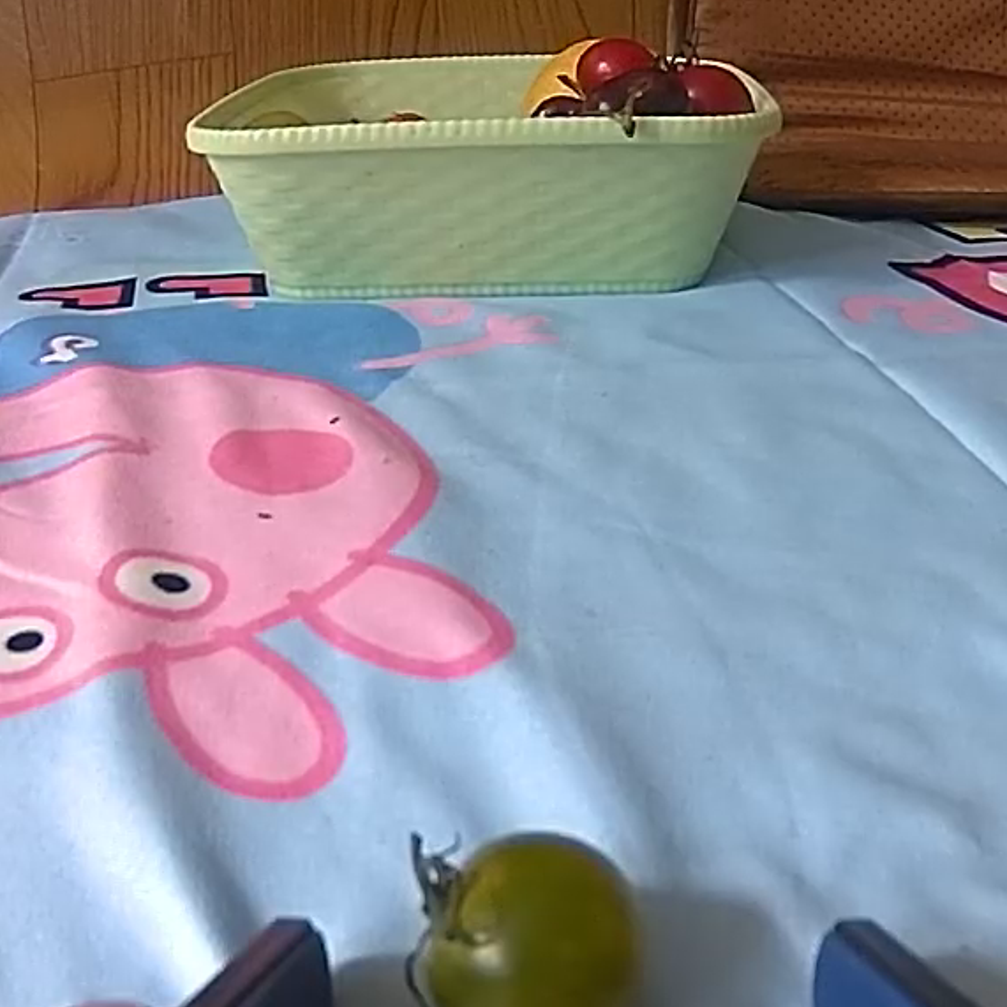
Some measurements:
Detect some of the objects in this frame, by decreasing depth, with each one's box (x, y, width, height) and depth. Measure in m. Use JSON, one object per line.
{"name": "red cherry tomato", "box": [675, 60, 80, 56], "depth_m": 0.364}
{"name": "light green plastic basket", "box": [187, 56, 594, 242], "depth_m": 0.340}

